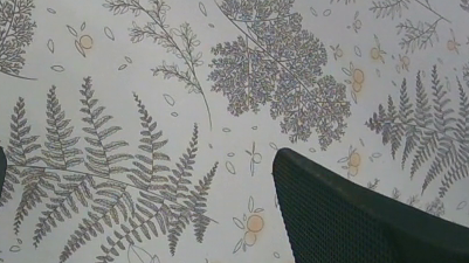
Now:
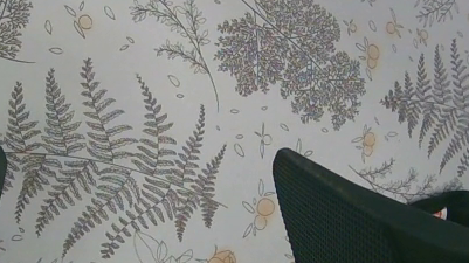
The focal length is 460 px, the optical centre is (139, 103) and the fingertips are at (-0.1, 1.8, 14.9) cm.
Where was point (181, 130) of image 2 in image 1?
[175, 147]
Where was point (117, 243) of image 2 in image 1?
[111, 256]
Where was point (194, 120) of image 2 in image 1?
[188, 138]
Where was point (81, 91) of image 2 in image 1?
[80, 108]
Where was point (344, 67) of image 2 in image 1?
[331, 90]
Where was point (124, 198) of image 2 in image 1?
[119, 211]
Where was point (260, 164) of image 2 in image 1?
[250, 181]
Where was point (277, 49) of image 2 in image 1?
[267, 72]
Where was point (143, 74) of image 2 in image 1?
[139, 92]
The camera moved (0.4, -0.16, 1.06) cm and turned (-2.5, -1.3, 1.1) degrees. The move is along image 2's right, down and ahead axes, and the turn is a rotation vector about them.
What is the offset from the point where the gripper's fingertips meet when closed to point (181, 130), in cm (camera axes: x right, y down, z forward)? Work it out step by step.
In image 1: (175, 147)
Lens distortion: small
With the camera's turn undone = (175, 147) rotated by (2.5, 1.3, -1.1) degrees = (186, 126)
Disparity in x = 186 - 181 = 5 px, too small to triangulate
Estimated depth ~ 25.8 cm
Right of the camera = (x - centre x) * depth / focal length = (181 - 139) * 25.8 / 460 = 2.4 cm
Down from the camera = (y - centre y) * depth / focal length = (130 - 103) * 25.8 / 460 = 1.5 cm
From the fingertips = (right, down, depth) - fingertips = (2.4, 1.5, 25.8) - (-0.1, 1.8, 14.9) = (2.5, -0.3, 10.9) cm
If I closed now, would that point be between the fingertips? no
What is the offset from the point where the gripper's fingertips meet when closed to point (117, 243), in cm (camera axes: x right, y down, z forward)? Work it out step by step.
In image 1: (111, 256)
Lens distortion: small
With the camera's turn undone = (111, 256) rotated by (2.5, 1.3, -1.1) degrees = (124, 234)
Disparity in y = 234 - 243 = -9 px, too small to triangulate
Estimated depth ~ 24.6 cm
Right of the camera = (x - centre x) * depth / focal length = (117 - 139) * 24.6 / 460 = -1.2 cm
Down from the camera = (y - centre y) * depth / focal length = (243 - 103) * 24.6 / 460 = 7.5 cm
From the fingertips = (right, down, depth) - fingertips = (-1.2, 7.5, 24.6) - (-0.1, 1.8, 14.9) = (-1.1, 5.7, 9.7) cm
If I closed now, would that point be between the fingertips? no
